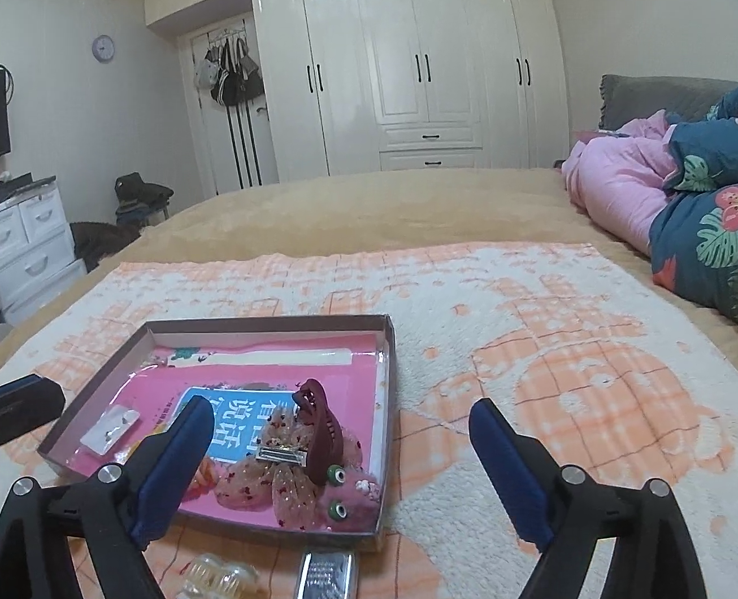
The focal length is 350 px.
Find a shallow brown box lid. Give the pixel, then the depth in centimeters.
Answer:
[390,390], 26.3 centimeters

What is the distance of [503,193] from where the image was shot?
1011 mm

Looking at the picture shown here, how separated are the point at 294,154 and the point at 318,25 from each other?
42.35 inches

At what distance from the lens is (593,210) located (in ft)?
2.219

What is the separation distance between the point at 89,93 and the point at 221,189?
1.766 meters

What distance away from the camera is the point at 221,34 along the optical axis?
2.335 metres

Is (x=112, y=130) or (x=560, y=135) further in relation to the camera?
(x=560, y=135)

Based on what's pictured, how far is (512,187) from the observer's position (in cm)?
111.6

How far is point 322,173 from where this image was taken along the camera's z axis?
8.259 feet

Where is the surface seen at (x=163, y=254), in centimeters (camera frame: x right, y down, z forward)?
(-50.4, -11.4, 74.3)

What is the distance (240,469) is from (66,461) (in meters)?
0.193

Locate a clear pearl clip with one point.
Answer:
(218,587)

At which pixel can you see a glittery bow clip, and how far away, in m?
(283,469), 0.202 m

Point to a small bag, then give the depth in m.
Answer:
(111, 429), 0.237 m

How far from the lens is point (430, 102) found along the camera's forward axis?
2235 millimetres

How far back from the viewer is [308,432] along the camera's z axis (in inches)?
9.15

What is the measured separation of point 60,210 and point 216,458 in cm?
169.0

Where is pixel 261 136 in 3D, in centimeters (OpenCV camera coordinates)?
(-96.6, -151.5, 285.0)

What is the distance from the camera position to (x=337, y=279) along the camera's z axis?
0.492m

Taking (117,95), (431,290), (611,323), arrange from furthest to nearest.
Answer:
1. (117,95)
2. (431,290)
3. (611,323)

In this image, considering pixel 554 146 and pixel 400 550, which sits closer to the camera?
pixel 400 550
